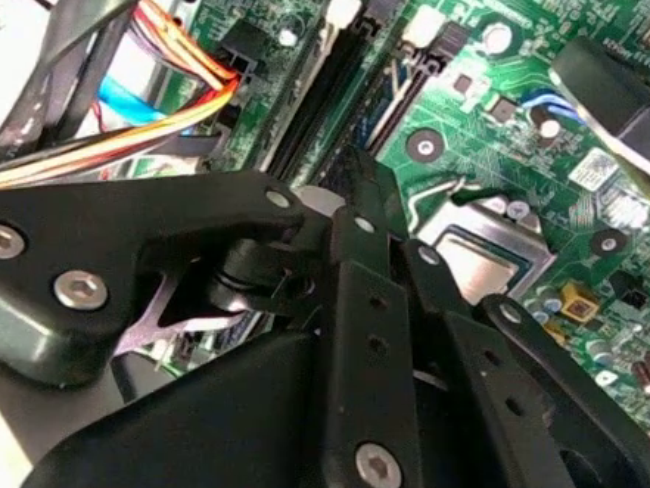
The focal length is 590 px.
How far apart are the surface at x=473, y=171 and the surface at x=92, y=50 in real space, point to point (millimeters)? 121mm
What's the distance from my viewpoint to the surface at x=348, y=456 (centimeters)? 6.6cm
